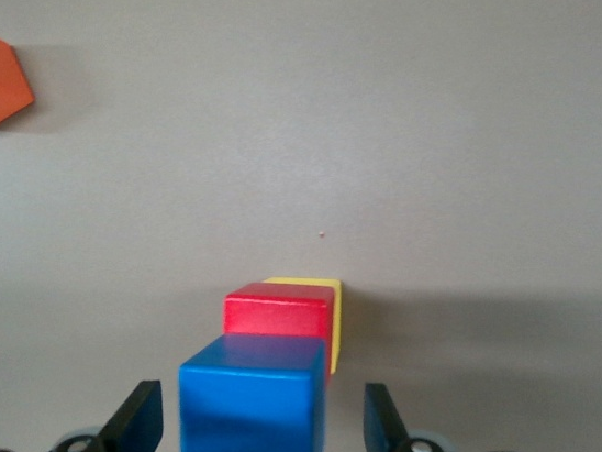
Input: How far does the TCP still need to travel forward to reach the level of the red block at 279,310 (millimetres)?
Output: 34 millimeters
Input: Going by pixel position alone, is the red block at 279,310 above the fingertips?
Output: yes
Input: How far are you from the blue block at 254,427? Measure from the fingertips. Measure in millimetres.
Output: 21 millimeters
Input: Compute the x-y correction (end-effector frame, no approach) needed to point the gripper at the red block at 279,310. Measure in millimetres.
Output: 4 millimeters right; 27 millimeters up
